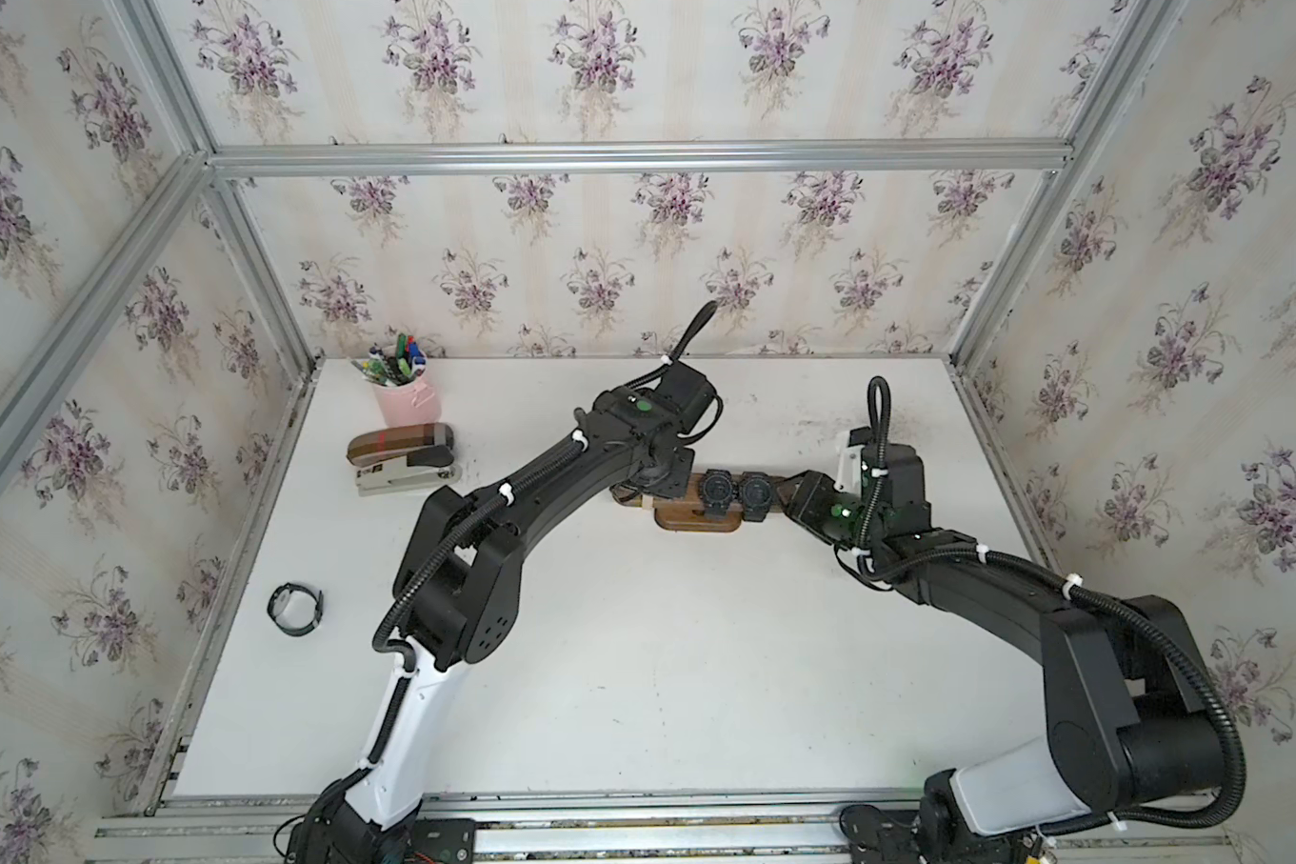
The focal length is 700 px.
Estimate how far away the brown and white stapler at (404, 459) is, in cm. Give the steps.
Opposite edges: (353, 467), (454, 451)
True span ≈ 15.4 cm
Span in pixels = √((454 − 353)² + (467 − 451)²) = 102 px
Distance = focal length × true span ÷ span in pixels = 700 × 15.4 ÷ 102 = 105.7 cm
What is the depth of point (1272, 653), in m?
0.714
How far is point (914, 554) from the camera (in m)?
0.662
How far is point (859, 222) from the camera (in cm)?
107.5
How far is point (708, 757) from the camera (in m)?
0.811
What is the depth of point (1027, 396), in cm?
110.0
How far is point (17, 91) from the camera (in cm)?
67.1
